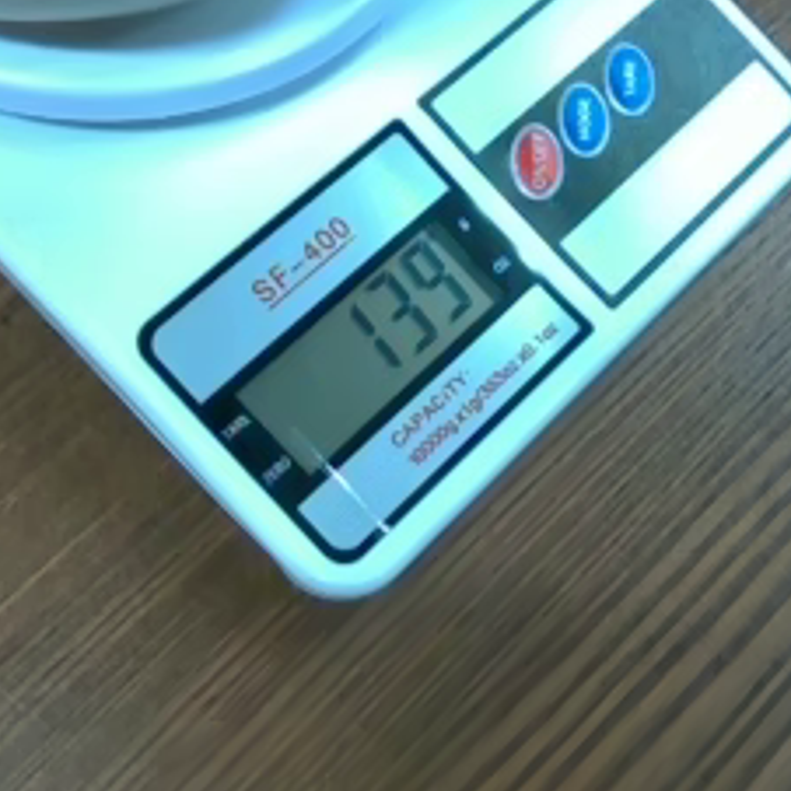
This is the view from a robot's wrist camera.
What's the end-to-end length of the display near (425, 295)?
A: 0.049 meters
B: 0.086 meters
A

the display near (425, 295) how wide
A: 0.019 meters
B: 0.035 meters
A

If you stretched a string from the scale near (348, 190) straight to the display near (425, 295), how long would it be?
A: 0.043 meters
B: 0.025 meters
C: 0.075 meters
B

